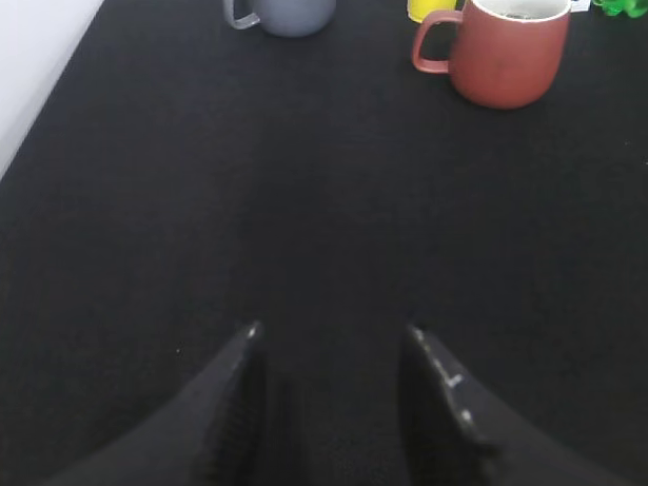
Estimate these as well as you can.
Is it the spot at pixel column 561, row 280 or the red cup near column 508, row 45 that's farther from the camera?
The red cup near column 508, row 45.
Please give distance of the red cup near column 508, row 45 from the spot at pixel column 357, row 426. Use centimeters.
29.9 cm.
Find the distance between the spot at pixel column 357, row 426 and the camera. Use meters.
0.273 m.
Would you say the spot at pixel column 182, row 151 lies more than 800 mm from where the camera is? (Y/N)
N.
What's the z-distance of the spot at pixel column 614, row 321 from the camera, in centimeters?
30.9 cm.
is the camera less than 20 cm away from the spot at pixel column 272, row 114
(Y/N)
N.
